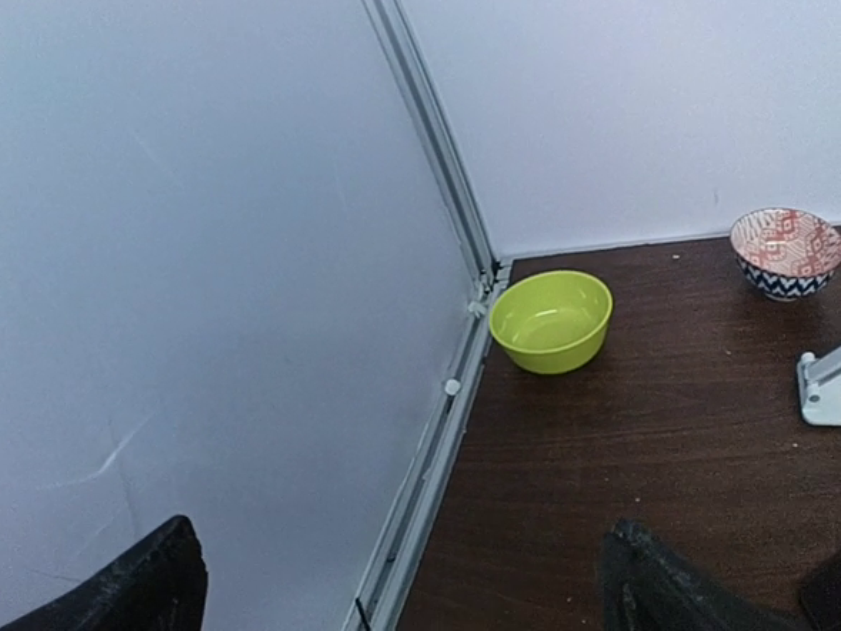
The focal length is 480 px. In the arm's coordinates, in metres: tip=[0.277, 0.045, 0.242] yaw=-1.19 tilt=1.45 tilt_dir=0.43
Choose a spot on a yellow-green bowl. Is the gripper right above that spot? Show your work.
Yellow-green bowl: at (551, 320)
Going straight down, the gripper lands: below the picture
Gap right in the picture: about 0.082 m
Gap up in the picture: about 0.328 m
Picture right, in the arm's axes = (cos(yaw), sin(yaw)) = (cos(-1.19), sin(-1.19)) = (0.372, -0.928)
Picture up, in the arm's axes = (-sin(yaw), cos(yaw)) = (0.928, 0.372)
Move = gap right * picture right + gap up * picture up = 0.082 * (0.372, -0.928) + 0.328 * (0.928, 0.372) = (0.335, 0.046) m
Target = tip + move = (0.277, 0.045) + (0.335, 0.046) = (0.612, 0.091) m
Length of the move = sqrt(0.335^2 + 0.046^2) = 0.338 m
Lined up (within 0.02 m)? 0.338 >= 0.02, so no
